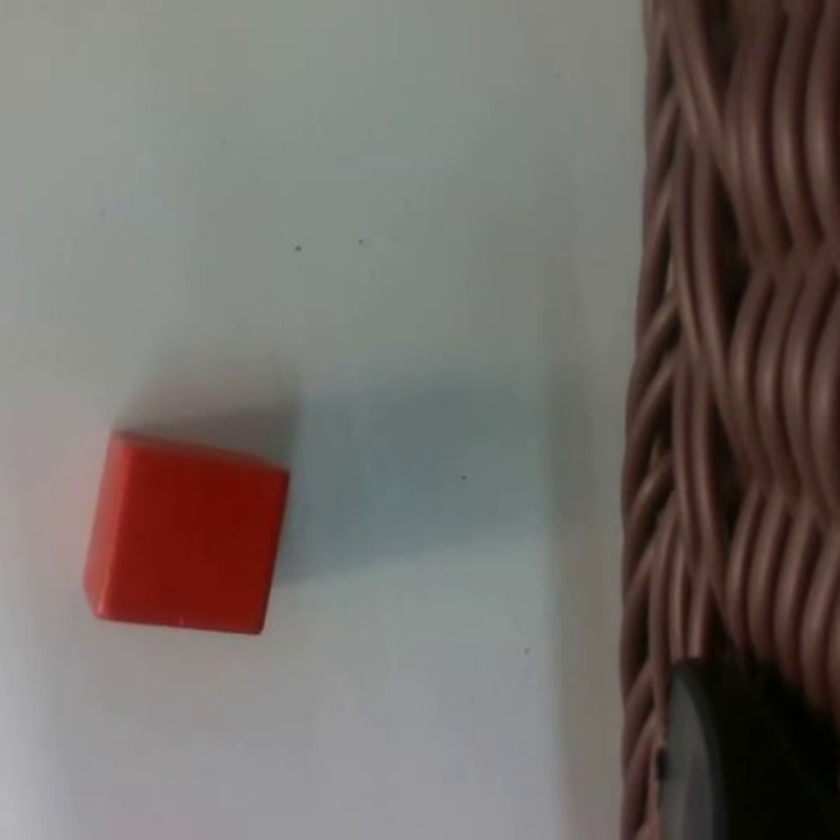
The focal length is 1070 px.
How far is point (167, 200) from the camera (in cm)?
20.1
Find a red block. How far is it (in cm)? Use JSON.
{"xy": [186, 532], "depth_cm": 18.5}
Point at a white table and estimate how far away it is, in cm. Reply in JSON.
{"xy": [326, 212], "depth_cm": 21.2}
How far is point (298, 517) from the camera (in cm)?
21.5
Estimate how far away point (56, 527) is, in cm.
19.9
